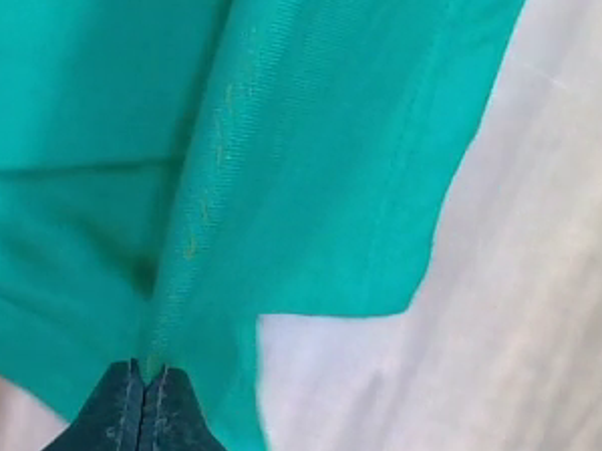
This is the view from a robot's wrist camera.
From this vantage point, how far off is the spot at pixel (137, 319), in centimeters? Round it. 23
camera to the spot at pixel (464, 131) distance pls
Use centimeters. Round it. 23
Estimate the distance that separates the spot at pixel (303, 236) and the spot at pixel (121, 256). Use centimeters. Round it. 5
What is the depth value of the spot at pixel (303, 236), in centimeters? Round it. 22
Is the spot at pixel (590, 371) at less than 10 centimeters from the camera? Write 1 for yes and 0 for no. 0
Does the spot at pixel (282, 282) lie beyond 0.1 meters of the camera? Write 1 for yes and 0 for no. 1
